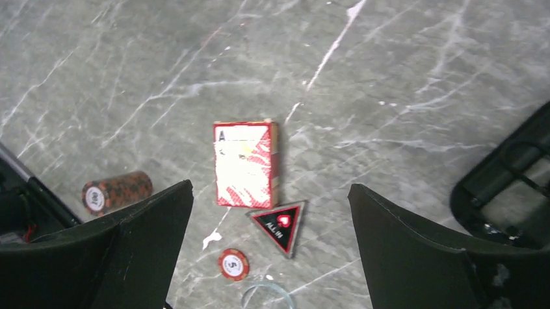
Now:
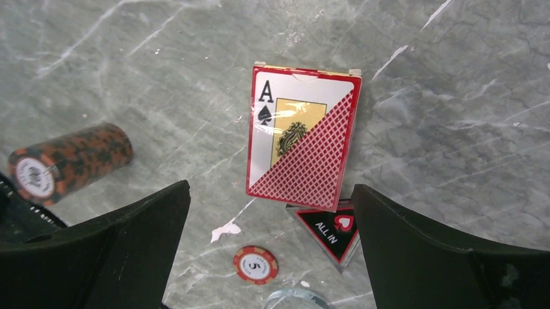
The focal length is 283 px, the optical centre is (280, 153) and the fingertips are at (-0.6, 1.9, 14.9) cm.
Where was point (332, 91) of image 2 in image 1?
[256, 133]
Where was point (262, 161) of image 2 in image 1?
[224, 181]
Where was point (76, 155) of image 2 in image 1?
[117, 185]
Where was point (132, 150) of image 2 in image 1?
[152, 187]
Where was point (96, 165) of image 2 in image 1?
[129, 193]
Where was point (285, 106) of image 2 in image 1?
[233, 145]
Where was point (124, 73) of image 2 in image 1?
[148, 138]
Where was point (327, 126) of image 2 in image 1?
[257, 154]
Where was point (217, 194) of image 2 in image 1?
[204, 211]
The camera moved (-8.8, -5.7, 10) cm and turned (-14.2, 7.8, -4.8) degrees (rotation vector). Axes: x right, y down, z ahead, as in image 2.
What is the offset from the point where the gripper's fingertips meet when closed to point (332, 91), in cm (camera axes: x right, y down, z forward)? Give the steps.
Same point in image 1: (256, 133)
Lens distortion: small
Corrected for the turn = (256, 133) rotated by (14.2, -7.8, 4.8) degrees = (219, 55)
Parallax in x = 219 - 332 = -113 px
Pixels from centre = 219 - 280 = -61 px
Depth = (focal length · move right - pixels from centre · move ahead) / parallax = (283 · (-8.8) - (-61) · 10) / (-113) = (-2490.4 - (-610)) / (-113) = -1880.4 / (-113) = 16.6 cm
Right of the camera = (x - centre x) · depth / focal length = (332 - 280) · 16.6 / 283 = 3.1 cm
Down from the camera = (y - centre y) · depth / focal length = (91 - 153) · 16.6 / 283 = -3.6 cm
Offset = (right, down, depth) - fingertips = (3.1, -3.6, 16.6) - (-0.6, 1.9, 14.9) = (3.7, -5.5, 1.7) cm
Between the fingers? no
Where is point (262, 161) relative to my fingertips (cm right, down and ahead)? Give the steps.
Same point in image 1: (224, 181)
Lens distortion: small
Corrected for the turn = (224, 181) rotated by (14.2, -7.8, 4.8) degrees = (183, 103)
Parallax in x = 183 - 262 = -79 px
Pixels from centre = 183 - 280 = -97 px
Depth = (focal length · move right - pixels from centre · move ahead) / parallax = (283 · (-8.8) - (-97) · 10) / (-79) = (-2490.4 - (-970)) / (-79) = -1520.4 / (-79) = 19.2 cm
Right of the camera = (x - centre x) · depth / focal length = (262 - 280) · 19.2 / 283 = -1.2 cm
Down from the camera = (y - centre y) · depth / focal length = (161 - 153) · 19.2 / 283 = 0.5 cm
Offset = (right, down, depth) - fingertips = (-1.2, 0.5, 19.2) - (-0.6, 1.9, 14.9) = (-0.6, -1.4, 4.3) cm
Between the fingers? no
